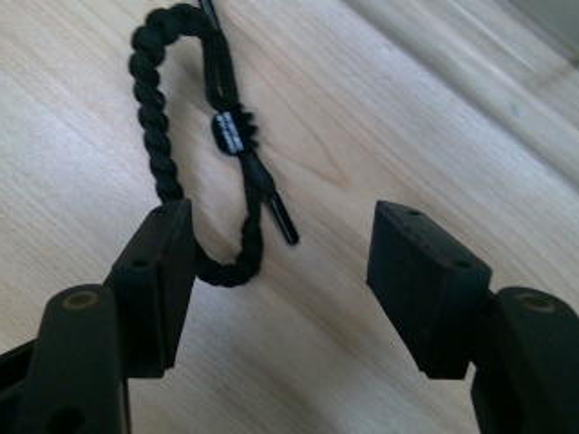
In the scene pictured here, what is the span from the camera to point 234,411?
0.14m

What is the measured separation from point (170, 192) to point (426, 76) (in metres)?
0.09

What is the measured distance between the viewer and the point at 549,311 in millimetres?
69

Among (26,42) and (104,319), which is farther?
(26,42)

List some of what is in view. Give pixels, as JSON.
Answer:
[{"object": "black braided bracelet", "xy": [161, 138]}]

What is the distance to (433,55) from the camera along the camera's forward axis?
0.12 m

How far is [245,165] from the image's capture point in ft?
0.40

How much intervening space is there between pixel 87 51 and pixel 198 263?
7.8 cm

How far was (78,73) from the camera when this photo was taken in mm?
123

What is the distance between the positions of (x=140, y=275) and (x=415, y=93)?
0.10 m

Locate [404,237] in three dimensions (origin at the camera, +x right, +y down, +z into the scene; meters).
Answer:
(0.023, 0.004, 0.084)

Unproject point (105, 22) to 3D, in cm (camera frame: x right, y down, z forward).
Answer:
(-5.9, -6.3, 12.1)

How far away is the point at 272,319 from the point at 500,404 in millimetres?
78

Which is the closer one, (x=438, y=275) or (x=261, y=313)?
(x=438, y=275)

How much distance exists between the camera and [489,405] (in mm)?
68

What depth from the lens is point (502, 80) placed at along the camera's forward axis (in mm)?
123

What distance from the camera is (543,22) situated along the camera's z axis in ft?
0.40
